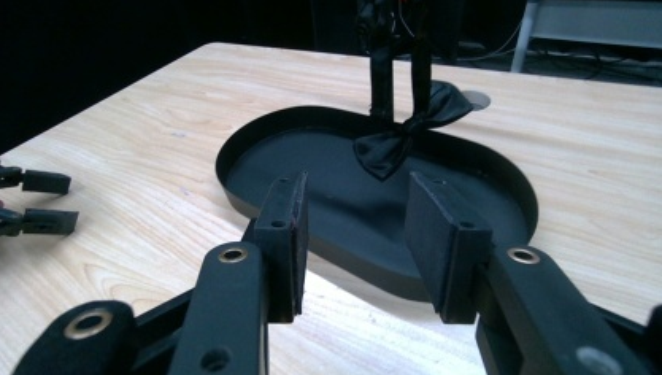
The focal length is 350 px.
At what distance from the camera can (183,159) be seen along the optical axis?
0.407m

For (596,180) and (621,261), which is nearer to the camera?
(621,261)

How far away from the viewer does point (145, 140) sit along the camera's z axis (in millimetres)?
454

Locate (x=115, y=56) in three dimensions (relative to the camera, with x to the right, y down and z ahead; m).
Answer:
(-0.654, -0.397, 1.034)

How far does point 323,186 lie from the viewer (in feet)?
1.096

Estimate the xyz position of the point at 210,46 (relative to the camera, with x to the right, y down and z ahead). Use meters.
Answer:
(-0.243, -0.283, 0.690)

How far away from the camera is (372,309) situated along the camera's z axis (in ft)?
0.784

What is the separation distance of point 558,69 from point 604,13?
0.428 meters

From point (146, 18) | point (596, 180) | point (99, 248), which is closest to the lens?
point (596, 180)

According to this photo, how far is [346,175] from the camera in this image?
34.0 cm

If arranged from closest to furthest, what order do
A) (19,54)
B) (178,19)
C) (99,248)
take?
(99,248) < (19,54) < (178,19)

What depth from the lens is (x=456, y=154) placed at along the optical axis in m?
0.320

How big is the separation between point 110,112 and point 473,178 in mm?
535

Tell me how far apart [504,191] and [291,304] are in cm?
26.9

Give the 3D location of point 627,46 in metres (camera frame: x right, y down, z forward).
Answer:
(1.322, -0.626, 1.533)

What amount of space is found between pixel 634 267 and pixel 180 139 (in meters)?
0.468

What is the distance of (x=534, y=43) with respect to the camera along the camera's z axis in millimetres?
1759

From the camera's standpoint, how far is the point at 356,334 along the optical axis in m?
0.227

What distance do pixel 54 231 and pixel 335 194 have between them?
10.57 inches

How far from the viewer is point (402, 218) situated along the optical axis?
29.1cm

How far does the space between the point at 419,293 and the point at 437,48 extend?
178.0 cm

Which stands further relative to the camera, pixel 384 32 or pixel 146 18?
pixel 146 18

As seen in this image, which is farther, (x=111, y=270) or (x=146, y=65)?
(x=146, y=65)
